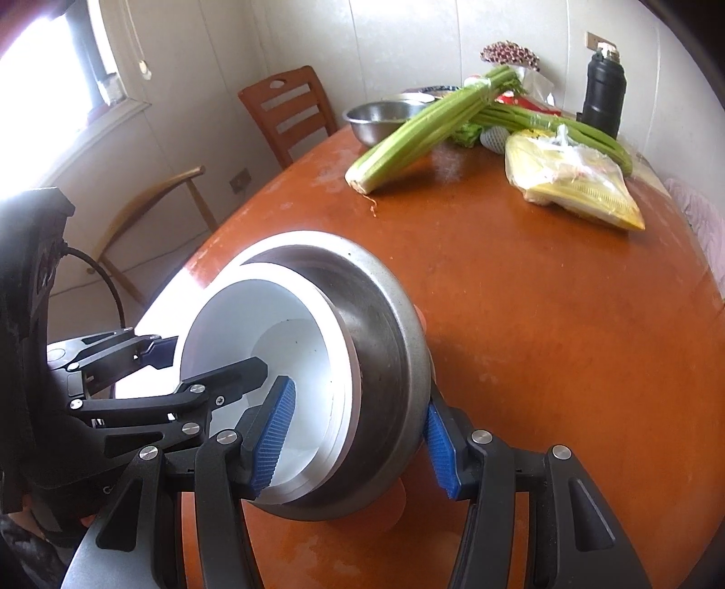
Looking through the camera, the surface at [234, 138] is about 36.8 in away.
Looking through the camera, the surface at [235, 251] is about 12.5 in away.
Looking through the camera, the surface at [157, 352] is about 5.3 in away.
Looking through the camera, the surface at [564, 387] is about 6.5 in away.
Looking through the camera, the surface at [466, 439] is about 3.0 in away.
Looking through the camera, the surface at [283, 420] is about 3.9 in away.
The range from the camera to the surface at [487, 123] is 13.7 in.
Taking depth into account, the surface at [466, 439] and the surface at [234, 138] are 50.2 in apart.
